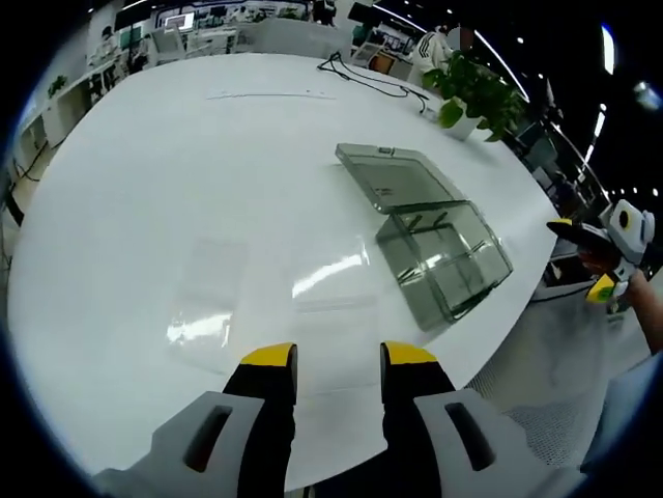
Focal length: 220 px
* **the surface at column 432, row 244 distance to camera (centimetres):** 25.2
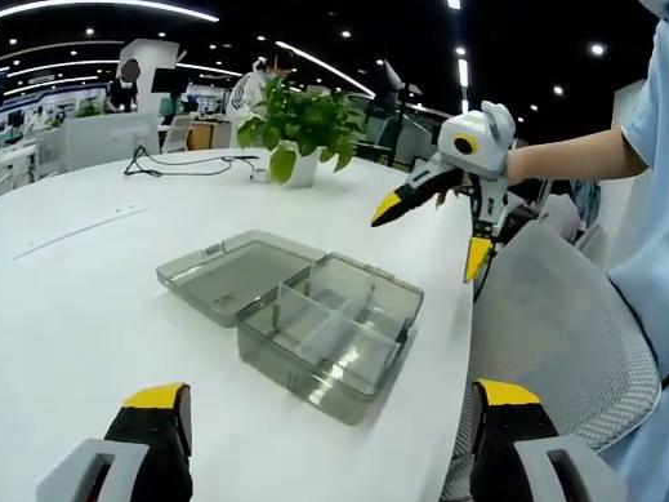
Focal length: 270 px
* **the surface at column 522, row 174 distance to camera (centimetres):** 27.5
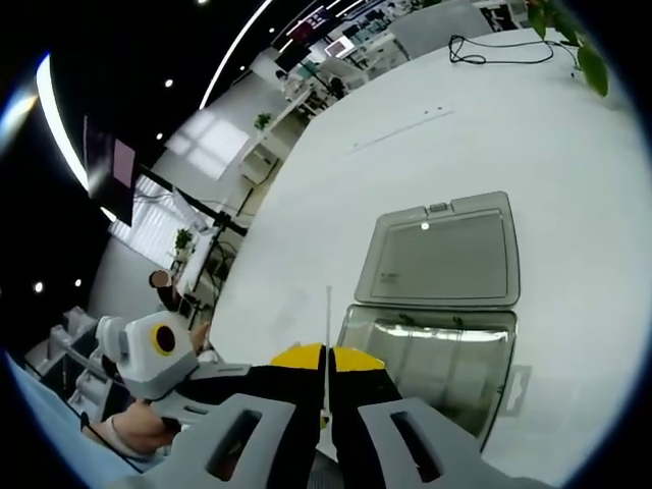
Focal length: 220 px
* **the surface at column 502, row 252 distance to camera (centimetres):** 14.1
